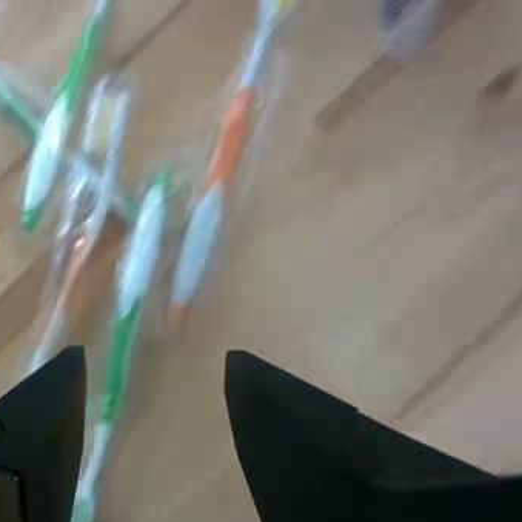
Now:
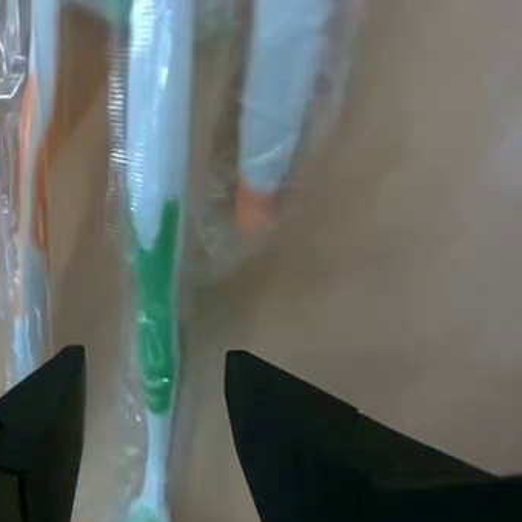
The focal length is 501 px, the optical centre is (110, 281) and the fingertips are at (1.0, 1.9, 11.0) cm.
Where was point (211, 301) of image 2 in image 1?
[148, 355]
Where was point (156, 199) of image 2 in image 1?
[132, 295]
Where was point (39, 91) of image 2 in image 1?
[89, 239]
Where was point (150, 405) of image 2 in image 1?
[102, 413]
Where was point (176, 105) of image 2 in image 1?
[152, 253]
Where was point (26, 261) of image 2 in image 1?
[54, 318]
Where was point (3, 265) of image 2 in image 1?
[42, 316]
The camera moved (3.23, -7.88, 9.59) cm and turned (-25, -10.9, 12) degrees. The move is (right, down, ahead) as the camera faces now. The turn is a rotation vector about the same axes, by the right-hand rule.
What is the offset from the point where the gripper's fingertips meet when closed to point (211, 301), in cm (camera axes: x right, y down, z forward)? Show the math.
In image 1: (148, 355)
Lens distortion: small
With the camera's turn undone = (148, 355) rotated by (25, 10.9, -12) degrees = (242, 110)
Parallax in y = 110 − 301 = -191 px
Pixels from centre = 110 − 281 = -171 px
Depth = (focal length × move down − pixels from centre × move ahead) ÷ parallax = (501 × (-7.88) − (-171) × 9.59) ÷ (-191) = (-3947.88 − (-1639.89)) ÷ (-191) = -2307.99 ÷ (-191) = 12.1 cm
Right of the camera = (x − centre x) × depth ÷ focal length = (211 − 110) × 12.1 ÷ 501 = 2.4 cm
Down from the camera = (y − centre y) × depth ÷ focal length = (301 − 281) × 12.1 ÷ 501 = 0.5 cm
Offset = (right, down, depth) − fingertips = (2.4, 0.5, 12.1) − (1.0, 1.9, 11.0) = (1.4, -1.4, 1.1) cm
Would closing now pinch that exact spot? no
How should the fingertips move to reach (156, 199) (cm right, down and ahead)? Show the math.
In image 1: (132, 295)
Lens distortion: small
With the camera's turn undone = (132, 295) rotated by (25, 10.9, -12) degrees = (215, 45)
Parallax in y = 45 − 199 = -154 px
Pixels from centre = 45 − 281 = -236 px
Depth = (focal length × move down − pixels from centre × move ahead) ÷ parallax = (501 × (-7.88) − (-236) × 9.59) ÷ (-154) = (-3947.88 − (-2263.24)) ÷ (-154) = -1684.64 ÷ (-154) = 10.9 cm
Right of the camera = (x − centre x) × depth ÷ focal length = (156 − 110) × 10.9 ÷ 501 = 1.0 cm
Down from the camera = (y − centre y) × depth ÷ focal length = (199 − 281) × 10.9 ÷ 501 = -1.8 cm
Offset = (right, down, depth) − fingertips = (1.0, -1.8, 10.9) − (1.0, 1.9, 11.0) = (0.0, -3.7, -0.1) cm
Would closing now pinch that exact spot? no
